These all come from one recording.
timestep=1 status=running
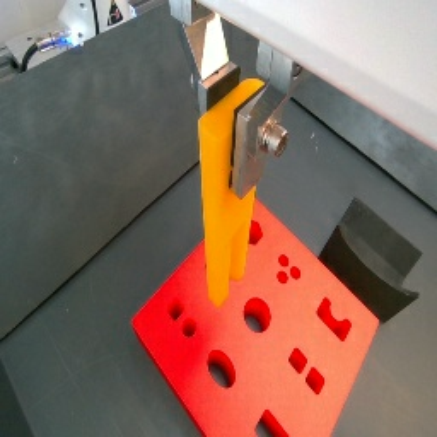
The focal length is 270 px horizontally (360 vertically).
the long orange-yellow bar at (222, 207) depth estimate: 15.4 cm
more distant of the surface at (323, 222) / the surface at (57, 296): The surface at (323, 222)
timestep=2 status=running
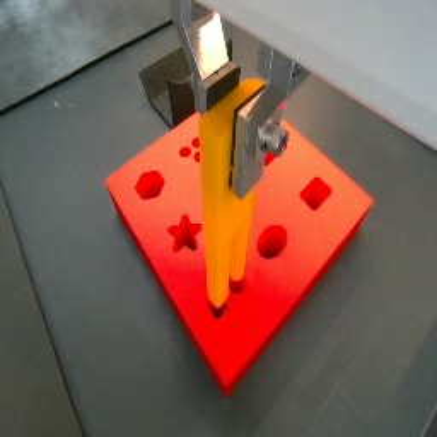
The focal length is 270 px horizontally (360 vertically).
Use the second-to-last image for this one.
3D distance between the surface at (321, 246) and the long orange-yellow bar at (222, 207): 35.4 cm
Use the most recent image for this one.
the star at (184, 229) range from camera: 31.7 cm
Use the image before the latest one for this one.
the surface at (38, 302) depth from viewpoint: 37.6 cm
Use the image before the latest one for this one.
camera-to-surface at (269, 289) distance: 36.2 cm
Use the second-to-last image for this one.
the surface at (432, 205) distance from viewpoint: 50.3 cm
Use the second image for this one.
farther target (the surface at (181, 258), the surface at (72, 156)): The surface at (72, 156)
